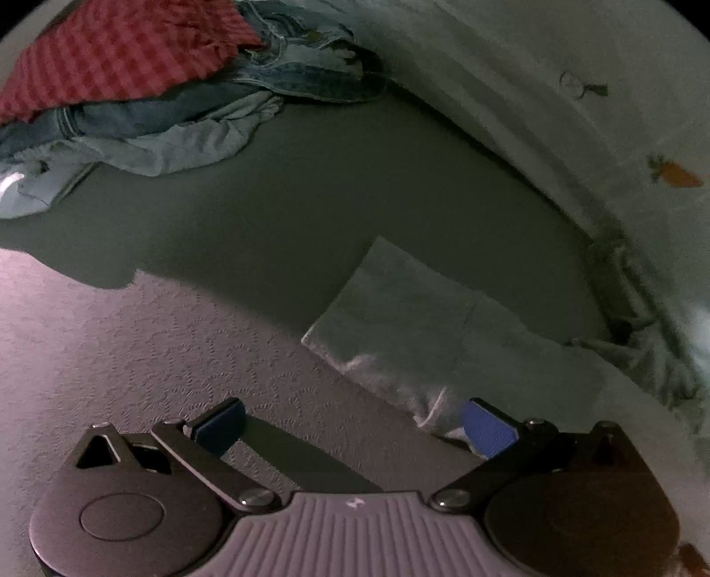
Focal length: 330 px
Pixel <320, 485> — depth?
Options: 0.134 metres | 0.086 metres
0.134 metres
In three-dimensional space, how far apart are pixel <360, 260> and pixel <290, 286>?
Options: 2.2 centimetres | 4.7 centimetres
4.7 centimetres
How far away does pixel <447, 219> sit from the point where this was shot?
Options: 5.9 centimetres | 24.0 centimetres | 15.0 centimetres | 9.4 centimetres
24.0 centimetres
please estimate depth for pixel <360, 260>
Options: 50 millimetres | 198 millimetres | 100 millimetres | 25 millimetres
198 millimetres
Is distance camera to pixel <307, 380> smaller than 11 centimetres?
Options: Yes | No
No
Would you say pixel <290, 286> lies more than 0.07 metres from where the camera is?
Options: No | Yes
Yes
